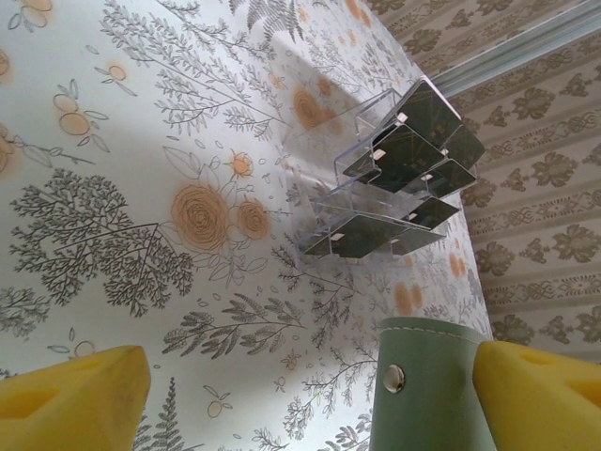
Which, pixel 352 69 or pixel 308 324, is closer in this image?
pixel 308 324

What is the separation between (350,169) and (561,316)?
58.3 cm

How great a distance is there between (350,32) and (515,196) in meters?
0.46

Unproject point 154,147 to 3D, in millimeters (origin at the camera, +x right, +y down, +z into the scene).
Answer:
(-82, -43, 200)

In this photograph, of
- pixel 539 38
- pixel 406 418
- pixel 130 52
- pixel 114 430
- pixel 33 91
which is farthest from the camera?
pixel 539 38

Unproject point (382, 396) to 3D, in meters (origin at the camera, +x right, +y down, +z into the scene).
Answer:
(0.023, 0.049, 0.105)

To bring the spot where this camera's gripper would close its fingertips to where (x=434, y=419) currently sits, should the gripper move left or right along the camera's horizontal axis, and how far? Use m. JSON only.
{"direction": "right", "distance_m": 0.032}

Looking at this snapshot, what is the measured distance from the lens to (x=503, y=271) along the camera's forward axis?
0.69 m

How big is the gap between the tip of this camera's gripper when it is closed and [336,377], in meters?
0.20

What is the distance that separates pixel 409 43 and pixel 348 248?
56.5 centimetres

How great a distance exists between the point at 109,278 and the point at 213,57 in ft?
0.56

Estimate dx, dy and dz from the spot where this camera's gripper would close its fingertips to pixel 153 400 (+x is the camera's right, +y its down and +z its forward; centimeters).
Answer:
(-7.0, 4.5, 7.2)

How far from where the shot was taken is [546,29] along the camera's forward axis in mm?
682

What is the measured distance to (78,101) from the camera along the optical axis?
173 millimetres

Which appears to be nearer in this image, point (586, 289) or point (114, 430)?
point (114, 430)

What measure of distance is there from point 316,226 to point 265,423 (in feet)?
0.48

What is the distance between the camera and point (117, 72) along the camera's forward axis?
0.19m

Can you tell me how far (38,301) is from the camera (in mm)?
142

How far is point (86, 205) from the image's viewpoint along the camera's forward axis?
0.540 ft

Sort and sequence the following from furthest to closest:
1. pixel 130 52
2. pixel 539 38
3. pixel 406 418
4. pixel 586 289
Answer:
1. pixel 539 38
2. pixel 586 289
3. pixel 130 52
4. pixel 406 418

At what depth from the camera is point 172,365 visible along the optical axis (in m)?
0.18

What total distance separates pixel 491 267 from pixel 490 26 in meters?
0.45

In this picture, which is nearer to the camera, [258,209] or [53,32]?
[53,32]

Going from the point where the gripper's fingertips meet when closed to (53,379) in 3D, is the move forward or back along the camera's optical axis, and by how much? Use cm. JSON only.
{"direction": "back", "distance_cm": 2.1}

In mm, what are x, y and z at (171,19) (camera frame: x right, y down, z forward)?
(-85, -133, 233)

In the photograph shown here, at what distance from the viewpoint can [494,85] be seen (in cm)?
76.2

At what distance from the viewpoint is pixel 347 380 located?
28.3cm
